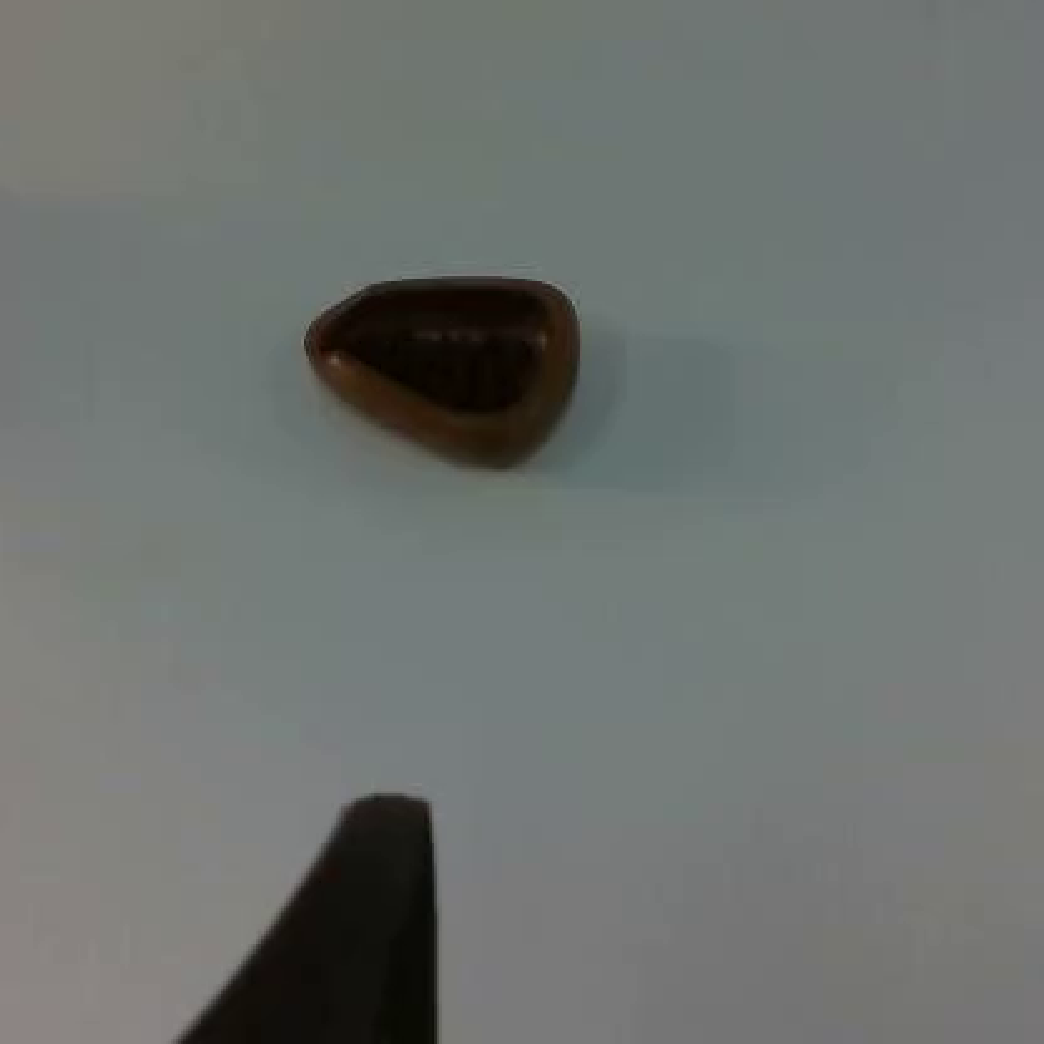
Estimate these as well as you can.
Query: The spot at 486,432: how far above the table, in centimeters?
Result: 1.9 centimeters
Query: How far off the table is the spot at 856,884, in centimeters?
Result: 0.0 centimeters
